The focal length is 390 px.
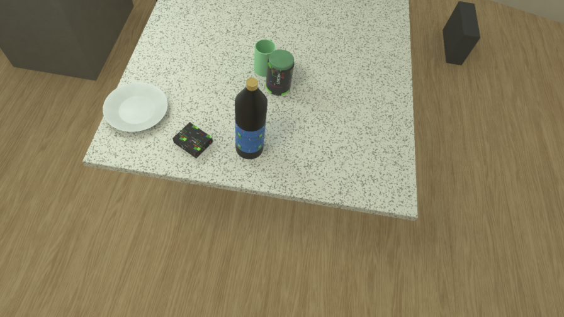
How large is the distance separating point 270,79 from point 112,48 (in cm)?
160.3

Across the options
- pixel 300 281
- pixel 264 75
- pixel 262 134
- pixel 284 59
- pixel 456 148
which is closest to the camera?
pixel 262 134

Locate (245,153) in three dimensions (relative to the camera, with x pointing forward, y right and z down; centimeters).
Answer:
(120.8, -11.3, -1.4)

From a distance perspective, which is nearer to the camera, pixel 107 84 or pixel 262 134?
pixel 262 134

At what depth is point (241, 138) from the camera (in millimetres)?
1145

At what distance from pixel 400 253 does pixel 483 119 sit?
3.600 feet

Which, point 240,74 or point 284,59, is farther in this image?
point 240,74

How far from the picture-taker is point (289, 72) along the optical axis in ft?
4.204

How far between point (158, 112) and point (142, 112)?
5.2cm

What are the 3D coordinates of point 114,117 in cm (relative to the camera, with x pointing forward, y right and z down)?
(125.3, -53.2, -12.9)

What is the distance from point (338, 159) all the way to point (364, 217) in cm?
87.8

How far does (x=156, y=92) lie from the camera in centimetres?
131.2

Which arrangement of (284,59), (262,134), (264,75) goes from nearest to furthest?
1. (262,134)
2. (284,59)
3. (264,75)

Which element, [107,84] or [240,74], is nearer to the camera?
[240,74]

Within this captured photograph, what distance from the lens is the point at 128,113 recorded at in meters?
1.275

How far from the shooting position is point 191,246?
1892 millimetres

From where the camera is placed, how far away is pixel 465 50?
2.572 m

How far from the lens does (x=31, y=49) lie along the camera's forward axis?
2173 mm

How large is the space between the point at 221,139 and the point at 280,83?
0.271 metres

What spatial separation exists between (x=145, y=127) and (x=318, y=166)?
0.553 meters

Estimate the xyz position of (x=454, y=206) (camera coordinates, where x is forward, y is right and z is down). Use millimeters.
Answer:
(2132, 930, 260)

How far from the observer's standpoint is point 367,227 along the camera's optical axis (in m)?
2.025

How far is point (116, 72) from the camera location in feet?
7.816
